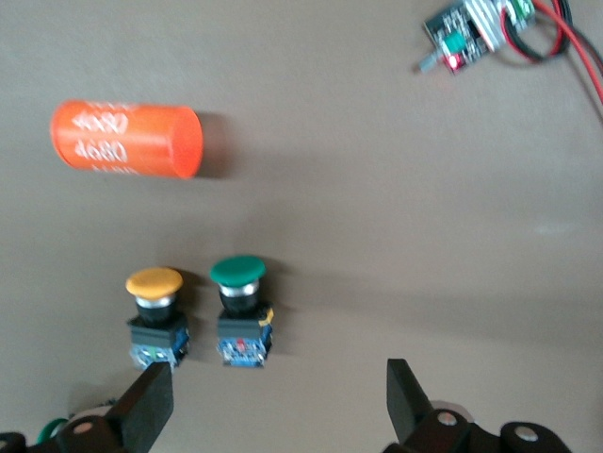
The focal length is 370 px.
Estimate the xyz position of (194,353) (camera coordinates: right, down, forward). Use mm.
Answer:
(-93, 104, 308)

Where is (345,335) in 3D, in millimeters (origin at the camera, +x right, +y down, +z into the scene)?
(31, 80, 280)

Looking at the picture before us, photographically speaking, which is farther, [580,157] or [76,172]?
[76,172]

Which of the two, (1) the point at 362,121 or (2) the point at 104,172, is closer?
(1) the point at 362,121

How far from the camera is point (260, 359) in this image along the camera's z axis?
26.8cm

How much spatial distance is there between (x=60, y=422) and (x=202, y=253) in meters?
0.23

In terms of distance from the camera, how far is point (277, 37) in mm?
231

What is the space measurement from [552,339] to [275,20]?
28.6 centimetres

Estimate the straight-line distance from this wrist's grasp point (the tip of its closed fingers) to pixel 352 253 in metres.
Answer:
0.12

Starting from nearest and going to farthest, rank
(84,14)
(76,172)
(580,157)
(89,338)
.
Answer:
(580,157) → (84,14) → (76,172) → (89,338)

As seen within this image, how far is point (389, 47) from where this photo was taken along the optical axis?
223 mm

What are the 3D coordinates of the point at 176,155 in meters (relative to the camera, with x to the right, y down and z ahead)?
(-0.080, -0.047, 0.227)

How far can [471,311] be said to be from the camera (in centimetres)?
25.9

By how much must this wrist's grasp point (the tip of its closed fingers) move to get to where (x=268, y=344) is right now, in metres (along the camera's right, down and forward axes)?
(-0.017, 0.025, 0.115)

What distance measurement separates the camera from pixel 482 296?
25.5 cm

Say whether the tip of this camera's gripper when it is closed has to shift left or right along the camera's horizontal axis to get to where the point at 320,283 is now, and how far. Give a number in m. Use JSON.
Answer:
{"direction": "right", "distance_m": 0.022}

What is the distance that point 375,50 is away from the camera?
22.4 cm

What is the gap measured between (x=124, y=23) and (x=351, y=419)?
0.34m

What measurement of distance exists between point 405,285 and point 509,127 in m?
0.12

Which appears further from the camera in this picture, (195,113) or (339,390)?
(339,390)

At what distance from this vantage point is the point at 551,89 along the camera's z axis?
0.21 m

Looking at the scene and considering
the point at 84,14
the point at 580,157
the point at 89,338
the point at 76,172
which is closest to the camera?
the point at 580,157

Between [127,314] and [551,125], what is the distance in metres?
0.34

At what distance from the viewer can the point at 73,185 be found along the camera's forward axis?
28.3 cm

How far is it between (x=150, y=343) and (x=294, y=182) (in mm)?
165

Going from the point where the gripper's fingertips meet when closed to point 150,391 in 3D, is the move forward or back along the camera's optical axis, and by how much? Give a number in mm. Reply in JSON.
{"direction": "back", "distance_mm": 36}

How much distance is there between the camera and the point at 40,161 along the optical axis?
0.28m
